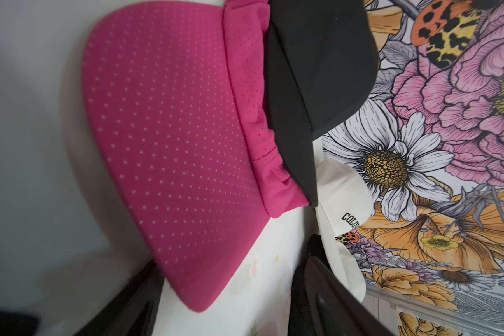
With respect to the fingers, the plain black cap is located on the right.
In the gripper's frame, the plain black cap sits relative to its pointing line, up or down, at 86 mm up.
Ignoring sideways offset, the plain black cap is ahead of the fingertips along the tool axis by 135 mm.
